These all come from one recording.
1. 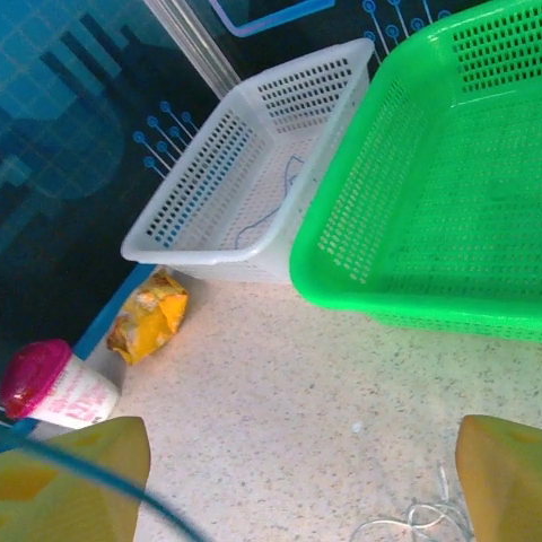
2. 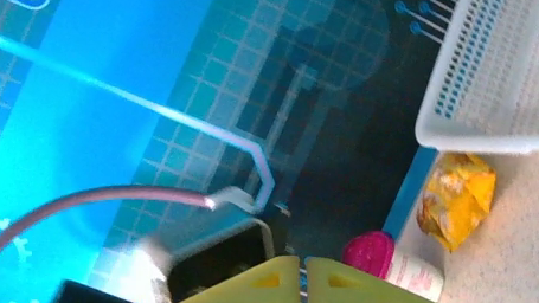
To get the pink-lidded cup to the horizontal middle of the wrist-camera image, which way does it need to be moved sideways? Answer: left
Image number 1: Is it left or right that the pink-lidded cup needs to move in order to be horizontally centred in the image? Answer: right
